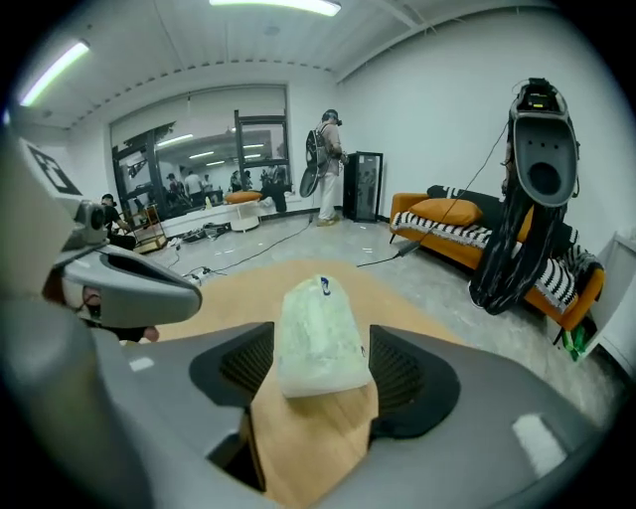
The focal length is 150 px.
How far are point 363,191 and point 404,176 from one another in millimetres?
601

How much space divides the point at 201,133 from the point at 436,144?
11.208 feet

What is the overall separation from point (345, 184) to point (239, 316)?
245.5cm

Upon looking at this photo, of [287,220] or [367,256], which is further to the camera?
[287,220]

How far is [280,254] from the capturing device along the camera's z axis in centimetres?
138.7

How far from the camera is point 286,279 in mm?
320

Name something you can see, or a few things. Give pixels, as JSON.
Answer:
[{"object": "stand", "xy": [532, 180]}, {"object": "packet", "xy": [318, 339]}]

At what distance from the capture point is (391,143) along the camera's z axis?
164.2 centimetres

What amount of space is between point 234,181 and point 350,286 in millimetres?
2961

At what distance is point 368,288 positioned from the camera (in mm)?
274

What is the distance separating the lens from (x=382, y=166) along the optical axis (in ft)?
5.919

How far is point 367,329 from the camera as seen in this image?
0.656ft

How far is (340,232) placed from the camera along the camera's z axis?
6.116ft

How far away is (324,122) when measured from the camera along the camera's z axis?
4.869ft

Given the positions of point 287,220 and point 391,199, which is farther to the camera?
point 287,220

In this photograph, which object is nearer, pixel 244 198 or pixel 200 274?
pixel 200 274

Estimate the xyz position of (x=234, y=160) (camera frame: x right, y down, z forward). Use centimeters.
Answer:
(-149.9, -167.1, 220.6)

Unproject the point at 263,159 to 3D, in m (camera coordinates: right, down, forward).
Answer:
(-1.008, -1.745, 2.399)
